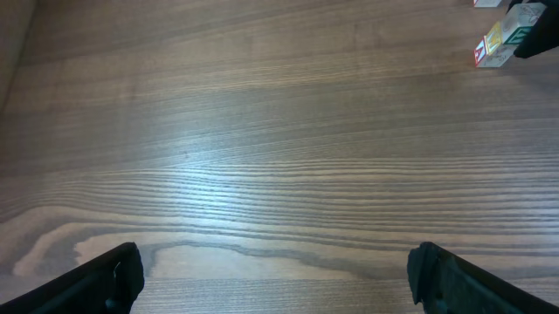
The lateral correction needed for the pale wooden cube near (525, 13) is to the right.
The along-axis distance from the fingertips to the pale wooden cube near (525, 13) works out to 275 mm.
Going by the hand-eye camera, the hand must shift toward the pale wooden cube near (525, 13) up.
